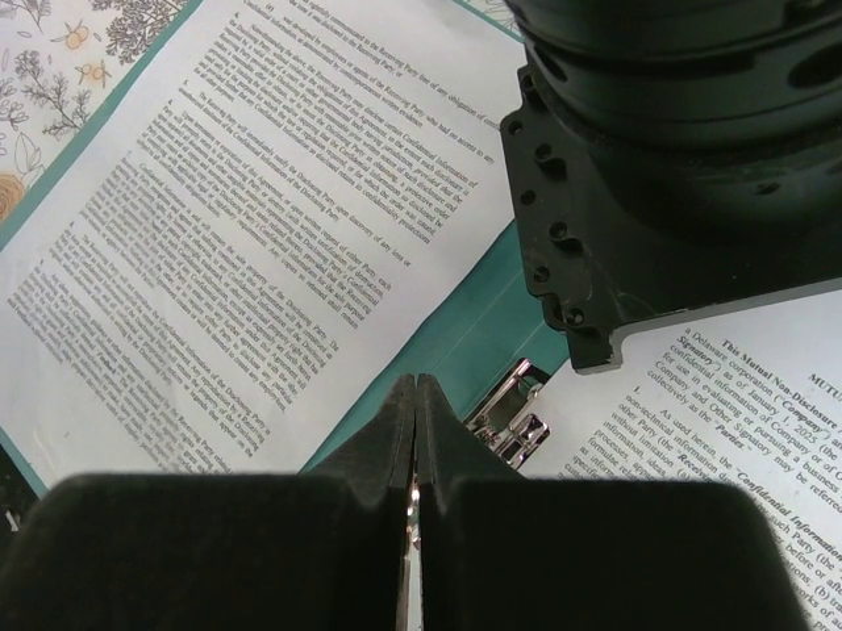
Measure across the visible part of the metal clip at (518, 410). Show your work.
Actual size ≈ 2.8 cm
Opposite edges: (493, 388), (547, 436)
Apparent size = √((547 − 493)² + (436 − 388)²) = 72 px
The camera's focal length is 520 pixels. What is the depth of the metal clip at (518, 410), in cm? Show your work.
Distance = focal length × actual size / apparent size = 520 × 2.8 / 72 = 20.2 cm
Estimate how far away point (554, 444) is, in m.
0.200
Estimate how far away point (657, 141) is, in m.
0.080
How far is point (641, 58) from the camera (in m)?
0.063
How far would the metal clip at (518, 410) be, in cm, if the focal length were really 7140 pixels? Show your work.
Distance = focal length × actual size / apparent size = 7140 × 2.8 / 72 = 277.7 cm
